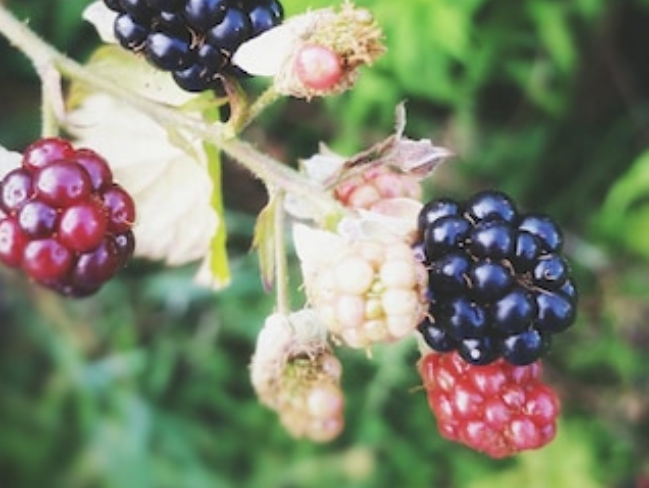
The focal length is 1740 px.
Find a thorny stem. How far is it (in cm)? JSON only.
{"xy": [280, 256], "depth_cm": 20.4}
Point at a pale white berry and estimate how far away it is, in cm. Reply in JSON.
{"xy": [362, 286], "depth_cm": 19.1}
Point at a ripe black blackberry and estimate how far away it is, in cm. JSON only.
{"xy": [190, 3], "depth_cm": 20.1}
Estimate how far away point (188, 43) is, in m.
0.204
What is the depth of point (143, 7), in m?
0.203
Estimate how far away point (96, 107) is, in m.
0.221
